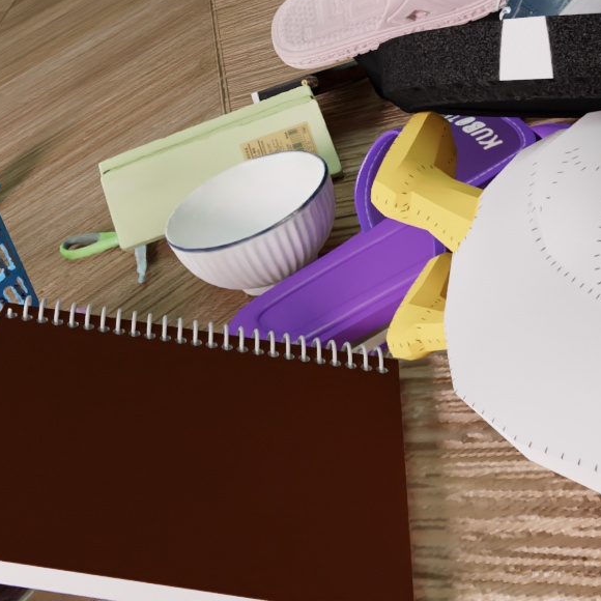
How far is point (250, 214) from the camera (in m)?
0.61
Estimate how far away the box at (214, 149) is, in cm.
78.5
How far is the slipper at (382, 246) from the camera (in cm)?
56.6
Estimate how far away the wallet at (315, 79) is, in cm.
85.2
